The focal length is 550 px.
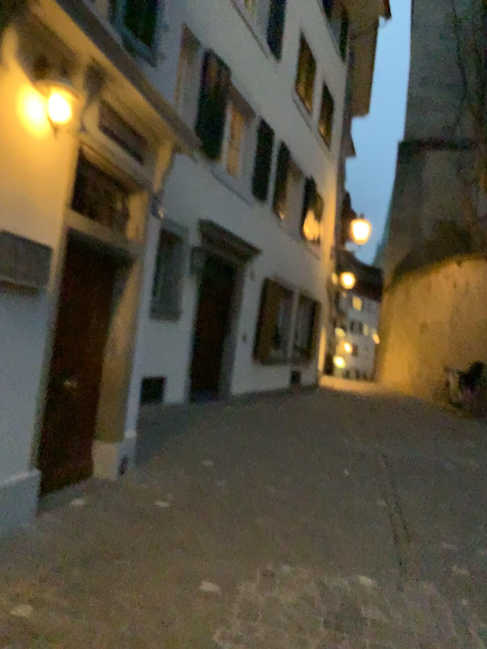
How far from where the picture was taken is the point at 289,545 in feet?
12.0

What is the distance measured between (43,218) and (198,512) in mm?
2329

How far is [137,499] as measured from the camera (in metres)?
4.11

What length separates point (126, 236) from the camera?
457 centimetres

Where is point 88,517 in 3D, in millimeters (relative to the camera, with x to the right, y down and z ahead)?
(-1024, 1331, 3641)

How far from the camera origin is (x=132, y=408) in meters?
4.74

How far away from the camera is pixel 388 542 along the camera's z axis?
3916mm

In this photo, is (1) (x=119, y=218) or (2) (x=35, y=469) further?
(1) (x=119, y=218)

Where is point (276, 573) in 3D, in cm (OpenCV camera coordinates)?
(20, 150, 320)

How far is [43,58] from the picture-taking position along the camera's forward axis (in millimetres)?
3127

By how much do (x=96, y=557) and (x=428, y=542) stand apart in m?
2.39

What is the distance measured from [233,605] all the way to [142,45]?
381 cm

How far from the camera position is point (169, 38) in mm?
4535

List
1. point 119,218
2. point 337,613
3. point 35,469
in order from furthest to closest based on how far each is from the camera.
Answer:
1. point 119,218
2. point 35,469
3. point 337,613

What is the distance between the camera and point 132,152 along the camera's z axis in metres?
4.25

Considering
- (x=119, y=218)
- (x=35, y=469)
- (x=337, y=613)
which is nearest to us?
(x=337, y=613)

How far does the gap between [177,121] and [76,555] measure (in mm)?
3409

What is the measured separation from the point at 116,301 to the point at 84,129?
61.8 inches

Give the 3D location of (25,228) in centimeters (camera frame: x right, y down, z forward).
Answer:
(-124, -51, 312)

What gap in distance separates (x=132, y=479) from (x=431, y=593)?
2.49 metres

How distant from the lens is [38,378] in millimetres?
3357

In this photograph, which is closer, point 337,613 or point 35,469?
point 337,613
